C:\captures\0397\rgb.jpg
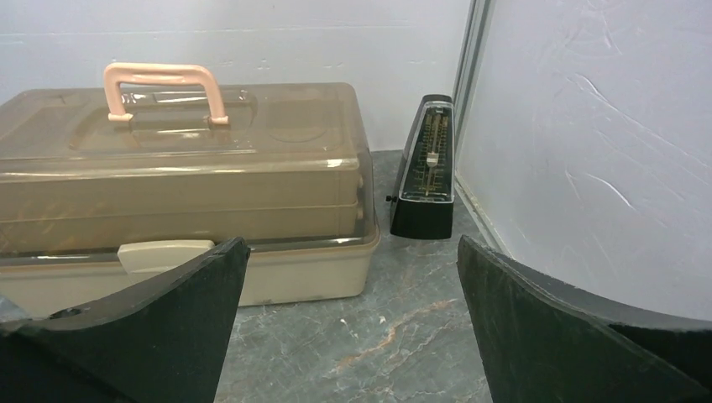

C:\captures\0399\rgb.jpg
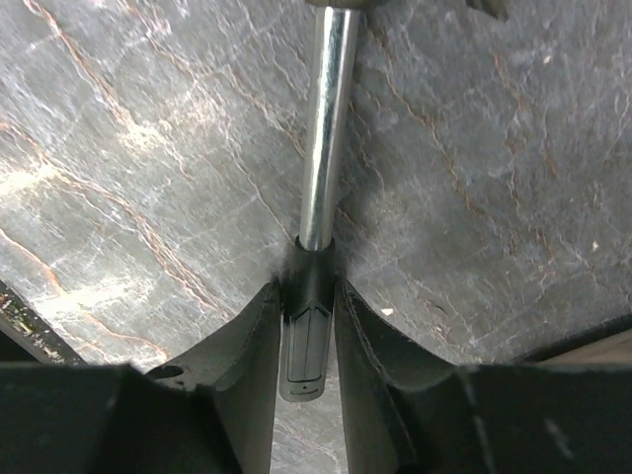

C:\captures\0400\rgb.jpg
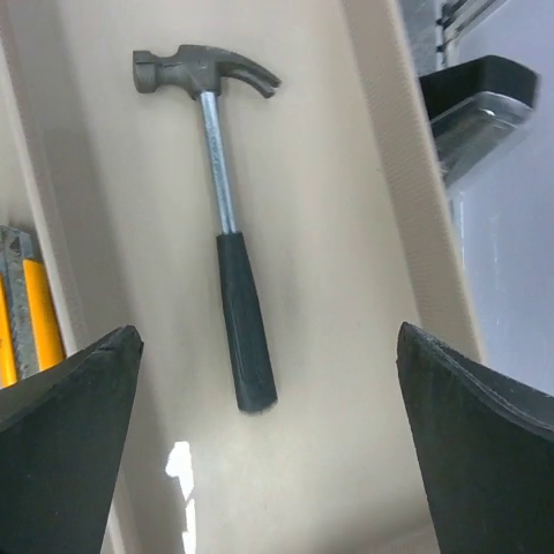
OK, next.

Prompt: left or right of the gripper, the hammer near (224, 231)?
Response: left

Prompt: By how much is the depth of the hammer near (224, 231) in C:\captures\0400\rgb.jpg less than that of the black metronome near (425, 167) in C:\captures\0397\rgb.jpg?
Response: 25.7 cm

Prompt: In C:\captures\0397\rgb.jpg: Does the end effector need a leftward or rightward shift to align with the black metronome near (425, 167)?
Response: right

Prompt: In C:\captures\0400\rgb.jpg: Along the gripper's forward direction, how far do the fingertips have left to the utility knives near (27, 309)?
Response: 7.0 cm

